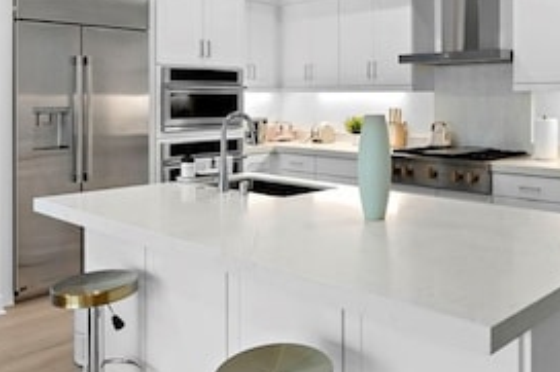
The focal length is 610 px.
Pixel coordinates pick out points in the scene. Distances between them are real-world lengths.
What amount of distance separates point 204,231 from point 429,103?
360 centimetres

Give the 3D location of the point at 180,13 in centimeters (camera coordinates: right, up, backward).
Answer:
(-78, 141, -500)

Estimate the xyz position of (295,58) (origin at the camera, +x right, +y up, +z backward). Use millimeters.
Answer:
(166, 1249, -5916)

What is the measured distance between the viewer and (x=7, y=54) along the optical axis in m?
4.21

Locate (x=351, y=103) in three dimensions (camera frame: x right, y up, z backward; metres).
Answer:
(0.71, 0.81, -5.94)

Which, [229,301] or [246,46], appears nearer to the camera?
[229,301]

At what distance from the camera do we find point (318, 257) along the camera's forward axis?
5.55 ft

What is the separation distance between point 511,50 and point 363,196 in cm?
273

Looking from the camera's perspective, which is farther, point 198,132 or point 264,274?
point 198,132

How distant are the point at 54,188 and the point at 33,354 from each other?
1.21m

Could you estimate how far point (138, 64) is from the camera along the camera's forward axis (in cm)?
473

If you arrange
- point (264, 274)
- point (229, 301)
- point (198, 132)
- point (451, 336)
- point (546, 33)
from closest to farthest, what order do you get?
point (451, 336)
point (264, 274)
point (229, 301)
point (546, 33)
point (198, 132)

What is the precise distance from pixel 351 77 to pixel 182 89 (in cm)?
143

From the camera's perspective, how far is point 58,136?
14.5 feet

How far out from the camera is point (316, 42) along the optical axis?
18.6 feet

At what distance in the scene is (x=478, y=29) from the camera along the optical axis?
4.40 meters

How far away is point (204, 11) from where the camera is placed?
5.14m

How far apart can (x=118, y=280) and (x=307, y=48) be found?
3.73 m

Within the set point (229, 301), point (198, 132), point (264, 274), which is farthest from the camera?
point (198, 132)

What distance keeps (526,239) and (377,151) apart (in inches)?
22.0

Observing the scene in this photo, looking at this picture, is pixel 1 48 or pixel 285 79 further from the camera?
pixel 285 79

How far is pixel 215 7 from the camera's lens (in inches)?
205

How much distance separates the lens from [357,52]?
17.3ft
